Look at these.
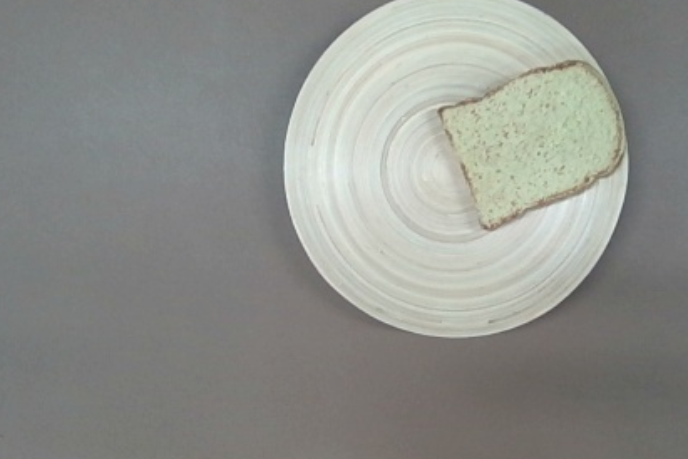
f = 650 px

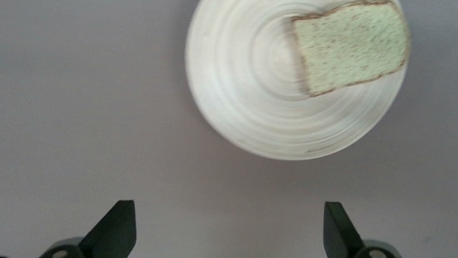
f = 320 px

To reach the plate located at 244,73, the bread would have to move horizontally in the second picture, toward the left.
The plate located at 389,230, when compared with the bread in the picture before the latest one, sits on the left.
